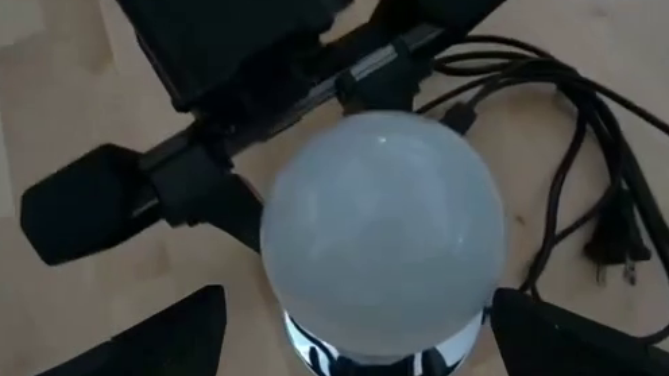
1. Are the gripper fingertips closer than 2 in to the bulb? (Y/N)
Y
